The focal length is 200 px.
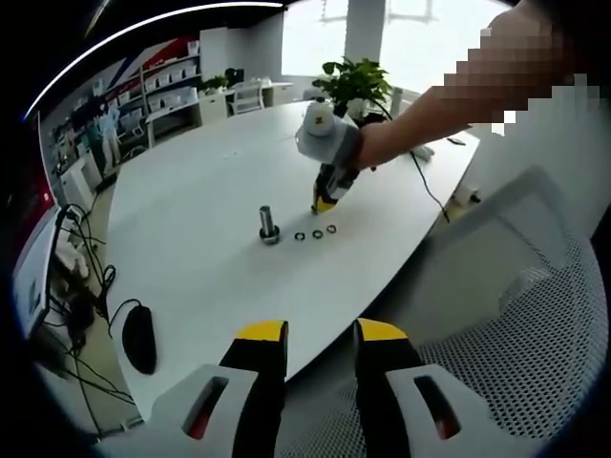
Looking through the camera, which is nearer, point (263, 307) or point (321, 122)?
point (321, 122)

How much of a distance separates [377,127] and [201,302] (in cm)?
36.4

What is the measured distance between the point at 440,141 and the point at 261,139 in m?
0.896

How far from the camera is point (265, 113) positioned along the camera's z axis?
104.3 cm

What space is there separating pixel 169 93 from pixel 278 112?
4716mm

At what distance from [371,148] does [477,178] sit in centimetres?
217.5

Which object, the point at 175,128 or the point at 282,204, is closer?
the point at 282,204

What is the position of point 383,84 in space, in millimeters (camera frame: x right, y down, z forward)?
(338, -723, 765)

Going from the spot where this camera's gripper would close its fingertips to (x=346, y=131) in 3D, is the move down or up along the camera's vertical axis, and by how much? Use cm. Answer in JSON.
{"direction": "up", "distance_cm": 17.5}

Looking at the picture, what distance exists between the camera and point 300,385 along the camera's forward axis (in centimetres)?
19.7

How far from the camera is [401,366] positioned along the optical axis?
0.061 m

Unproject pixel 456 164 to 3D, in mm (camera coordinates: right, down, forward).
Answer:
(589, -273, 654)

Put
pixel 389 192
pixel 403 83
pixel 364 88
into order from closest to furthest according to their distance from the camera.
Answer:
pixel 389 192
pixel 364 88
pixel 403 83

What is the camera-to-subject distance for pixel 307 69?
287.3cm

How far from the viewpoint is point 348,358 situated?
221 mm

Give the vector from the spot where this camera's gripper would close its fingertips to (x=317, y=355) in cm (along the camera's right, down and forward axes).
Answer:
(0.6, 10.9, 9.8)

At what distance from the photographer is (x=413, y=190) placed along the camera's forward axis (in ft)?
1.591

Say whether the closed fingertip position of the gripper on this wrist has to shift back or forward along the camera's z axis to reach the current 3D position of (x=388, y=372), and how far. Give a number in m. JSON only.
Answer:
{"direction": "back", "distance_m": 0.068}

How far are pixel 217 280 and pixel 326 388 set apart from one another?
231mm

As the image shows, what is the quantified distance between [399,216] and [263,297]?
31.8 cm

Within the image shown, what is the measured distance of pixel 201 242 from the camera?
34.4 centimetres

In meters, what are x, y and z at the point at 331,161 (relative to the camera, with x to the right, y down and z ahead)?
(0.023, -0.093, 0.263)

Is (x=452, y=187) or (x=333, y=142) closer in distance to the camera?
(x=333, y=142)

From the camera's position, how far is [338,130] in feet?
0.746

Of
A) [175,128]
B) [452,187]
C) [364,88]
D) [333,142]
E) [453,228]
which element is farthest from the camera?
[175,128]

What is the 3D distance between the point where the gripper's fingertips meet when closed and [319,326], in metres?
0.150

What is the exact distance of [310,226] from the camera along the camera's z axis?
0.380 m
